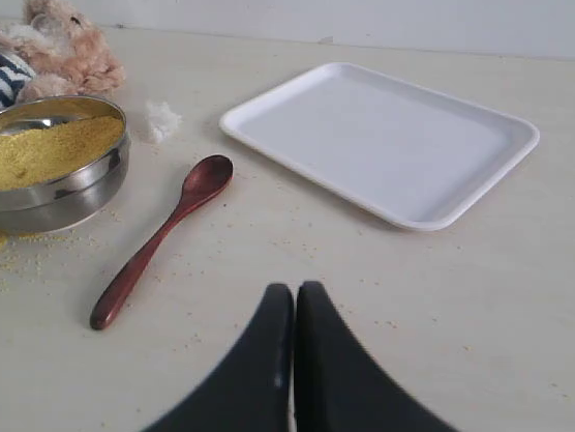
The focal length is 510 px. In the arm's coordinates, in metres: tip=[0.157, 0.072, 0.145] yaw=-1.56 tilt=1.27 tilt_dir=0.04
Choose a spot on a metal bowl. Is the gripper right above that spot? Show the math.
Metal bowl: pixel (55, 204)
Where the gripper would land: below the image
Offset right in the image ≈ -0.180 m
Offset up in the image ≈ 0.204 m
Image right, in the arm's axes = (cos(yaw), sin(yaw)) = (cos(-1.56), sin(-1.56)) = (0.011, -1.000)
Image up, in the arm's axes = (-sin(yaw), cos(yaw)) = (1.000, 0.011)
Move = offset right × image right + offset up × image up = -0.180 × (0.011, -1.000) + 0.204 × (1.000, 0.011) = (0.202, 0.182) m
New position = tip + move = (0.157, 0.072) + (0.202, 0.182) = (0.359, 0.254) m
Distance to move = √(0.202² + 0.182²) = 0.272 m
Lined up (within 0.02 m)? 0.272 ≥ 0.02, so no
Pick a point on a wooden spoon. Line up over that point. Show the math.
Wooden spoon: pixel (209, 177)
Where the gripper would land: below the image
Offset right in the image ≈ -0.087 m
Offset up in the image ≈ 0.277 m
Image right, in the arm's axes = (cos(yaw), sin(yaw)) = (cos(-1.56), sin(-1.56)) = (0.011, -1.000)
Image up, in the arm's axes = (-sin(yaw), cos(yaw)) = (1.000, 0.011)
Move = offset right × image right + offset up × image up = -0.087 × (0.011, -1.000) + 0.277 × (1.000, 0.011) = (0.276, 0.090) m
New position = tip + move = (0.157, 0.072) + (0.276, 0.090) = (0.433, 0.162) m
Distance to move = √(0.276² + 0.090²) = 0.290 m
Lined up to begin with (within 0.02 m)? 0.290 ≥ 0.02, so no
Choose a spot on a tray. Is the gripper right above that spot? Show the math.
Tray: pixel (411, 152)
Where the gripper would land: below the image
Offset right in the image ≈ 0.093 m
Offset up in the image ≈ 0.307 m
Image right, in the arm's axes = (cos(yaw), sin(yaw)) = (cos(-1.56), sin(-1.56)) = (0.011, -1.000)
Image up, in the arm's axes = (-sin(yaw), cos(yaw)) = (1.000, 0.011)
Move = offset right × image right + offset up × image up = 0.093 × (0.011, -1.000) + 0.307 × (1.000, 0.011) = (0.308, -0.090) m
New position = tip + move = (0.157, 0.072) + (0.308, -0.090) = (0.465, -0.018) m
Distance to move = √(0.308² + (-0.090)²) = 0.321 m
Lined up (within 0.02 m)? 0.321 ≥ 0.02, so no
